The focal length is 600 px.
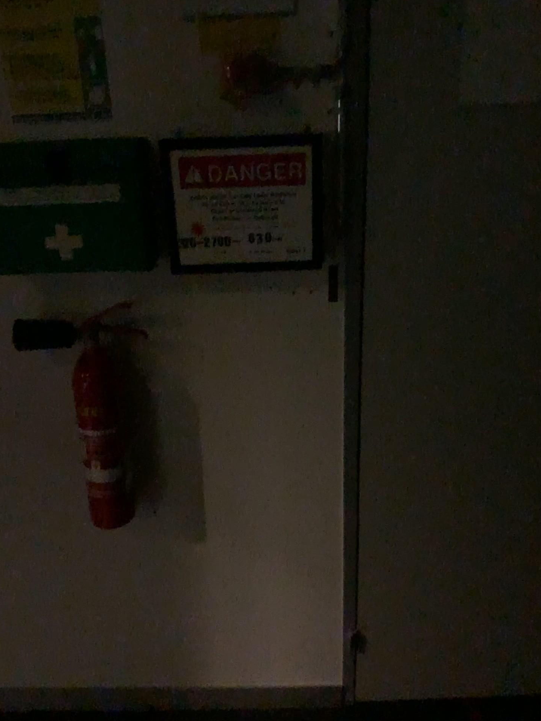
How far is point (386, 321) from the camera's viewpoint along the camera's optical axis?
1.32 meters

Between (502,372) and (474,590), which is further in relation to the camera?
(474,590)

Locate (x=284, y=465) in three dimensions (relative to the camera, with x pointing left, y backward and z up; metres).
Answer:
(-0.03, -1.46, -0.25)

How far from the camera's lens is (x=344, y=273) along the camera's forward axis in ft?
4.15

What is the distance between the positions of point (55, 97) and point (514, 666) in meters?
1.84

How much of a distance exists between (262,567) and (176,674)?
1.47ft

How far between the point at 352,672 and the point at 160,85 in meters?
1.56

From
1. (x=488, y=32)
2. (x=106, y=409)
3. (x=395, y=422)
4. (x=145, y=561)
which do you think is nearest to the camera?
(x=488, y=32)

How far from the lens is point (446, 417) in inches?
55.4

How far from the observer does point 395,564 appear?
5.13 ft

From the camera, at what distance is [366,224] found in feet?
4.08

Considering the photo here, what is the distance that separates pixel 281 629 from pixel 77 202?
1.23 meters

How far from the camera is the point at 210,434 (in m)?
1.43

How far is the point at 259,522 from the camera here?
5.00ft

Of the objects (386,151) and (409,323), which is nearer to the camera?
(386,151)

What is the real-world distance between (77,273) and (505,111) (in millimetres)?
899

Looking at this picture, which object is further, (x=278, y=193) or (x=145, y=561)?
(x=145, y=561)

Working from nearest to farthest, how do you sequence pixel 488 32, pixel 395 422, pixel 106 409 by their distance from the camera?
1. pixel 488 32
2. pixel 106 409
3. pixel 395 422

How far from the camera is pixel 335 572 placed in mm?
1584

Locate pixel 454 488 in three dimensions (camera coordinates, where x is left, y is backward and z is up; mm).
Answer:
(-451, -1479, -312)

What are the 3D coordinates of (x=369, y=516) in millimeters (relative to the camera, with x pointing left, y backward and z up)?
(-247, -1507, -389)

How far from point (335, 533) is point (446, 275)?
27.6 inches

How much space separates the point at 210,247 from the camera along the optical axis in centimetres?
120
